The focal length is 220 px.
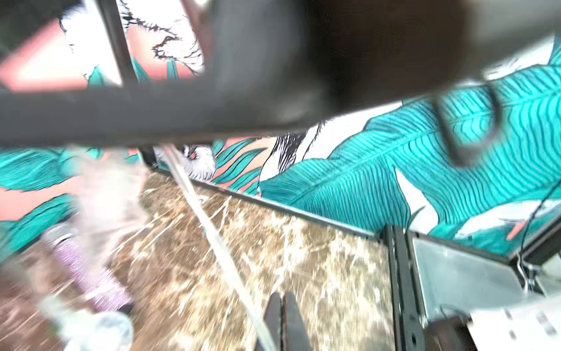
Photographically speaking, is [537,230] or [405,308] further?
[537,230]

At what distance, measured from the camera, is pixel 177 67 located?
0.539 metres

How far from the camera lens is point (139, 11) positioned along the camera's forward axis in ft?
1.641

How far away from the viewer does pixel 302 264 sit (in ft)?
1.554

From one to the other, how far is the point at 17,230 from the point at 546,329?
2.711ft

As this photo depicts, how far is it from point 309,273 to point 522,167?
1.491 feet

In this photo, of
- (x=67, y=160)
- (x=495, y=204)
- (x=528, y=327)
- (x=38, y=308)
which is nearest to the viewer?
(x=528, y=327)

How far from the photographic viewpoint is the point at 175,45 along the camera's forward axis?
0.513 meters

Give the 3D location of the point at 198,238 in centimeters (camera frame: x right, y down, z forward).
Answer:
(-18.3, 13.1, 50.0)

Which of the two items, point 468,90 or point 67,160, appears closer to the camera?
point 468,90

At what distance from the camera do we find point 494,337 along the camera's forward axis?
0.234m

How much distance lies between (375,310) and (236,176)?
1.504ft

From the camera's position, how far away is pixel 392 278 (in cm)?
46.7

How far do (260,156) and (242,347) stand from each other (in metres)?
0.387

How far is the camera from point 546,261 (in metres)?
0.479

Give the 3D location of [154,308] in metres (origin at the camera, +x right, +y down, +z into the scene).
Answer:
(-0.217, 0.214, 0.385)

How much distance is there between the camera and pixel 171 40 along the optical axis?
51.0cm

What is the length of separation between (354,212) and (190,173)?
1.676 feet

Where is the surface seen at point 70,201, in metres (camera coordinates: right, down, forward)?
(-0.505, 0.058, 0.542)

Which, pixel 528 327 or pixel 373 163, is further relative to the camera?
pixel 373 163

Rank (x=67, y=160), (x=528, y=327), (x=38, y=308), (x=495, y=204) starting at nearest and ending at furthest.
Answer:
(x=528, y=327) → (x=38, y=308) → (x=495, y=204) → (x=67, y=160)

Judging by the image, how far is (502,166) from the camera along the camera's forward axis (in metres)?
0.437

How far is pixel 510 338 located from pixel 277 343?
11.88 inches
